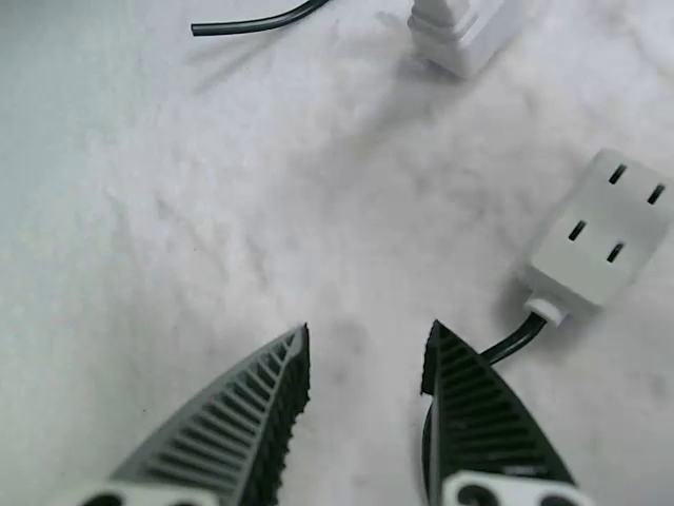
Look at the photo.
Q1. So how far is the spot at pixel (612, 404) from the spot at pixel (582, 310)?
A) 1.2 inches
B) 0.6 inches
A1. A

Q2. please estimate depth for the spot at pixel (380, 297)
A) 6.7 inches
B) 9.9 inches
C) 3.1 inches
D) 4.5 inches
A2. A

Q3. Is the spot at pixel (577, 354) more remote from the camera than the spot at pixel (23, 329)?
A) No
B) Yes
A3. A

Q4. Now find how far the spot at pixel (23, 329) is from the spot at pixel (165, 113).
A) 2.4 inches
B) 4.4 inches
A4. B

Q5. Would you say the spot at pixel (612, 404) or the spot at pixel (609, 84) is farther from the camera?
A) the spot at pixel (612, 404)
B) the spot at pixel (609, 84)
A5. B

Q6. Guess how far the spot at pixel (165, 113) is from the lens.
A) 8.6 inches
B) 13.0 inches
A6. A

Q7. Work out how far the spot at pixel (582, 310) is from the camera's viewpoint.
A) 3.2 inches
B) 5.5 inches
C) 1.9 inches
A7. B

